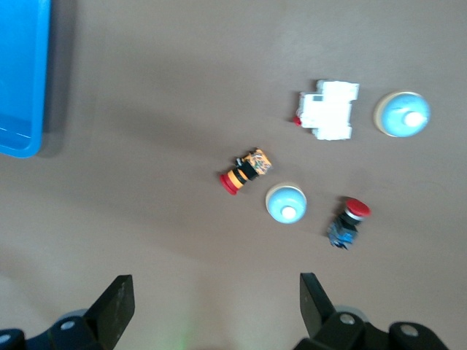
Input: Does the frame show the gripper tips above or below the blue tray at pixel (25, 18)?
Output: below
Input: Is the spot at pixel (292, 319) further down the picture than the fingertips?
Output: yes
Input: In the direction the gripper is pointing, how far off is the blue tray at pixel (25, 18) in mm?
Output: 240
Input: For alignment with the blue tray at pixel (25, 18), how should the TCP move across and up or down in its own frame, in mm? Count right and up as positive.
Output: (-265, 243)
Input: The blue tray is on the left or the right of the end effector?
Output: left
